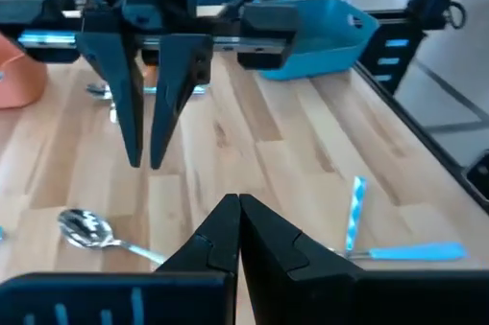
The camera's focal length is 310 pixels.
wrist camera vertical offset from the gripper axis to the light blue handle seen at column 441, row 251
Answer:
down 0.132 meters
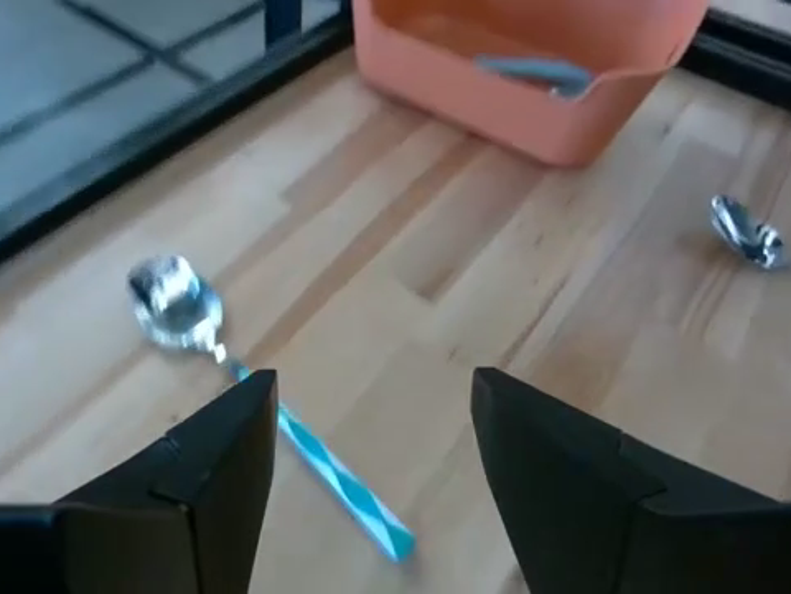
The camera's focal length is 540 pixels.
wrist camera vertical offset from the gripper axis to the light blue handle seen at column 396, row 538
Answer:
down 0.098 meters
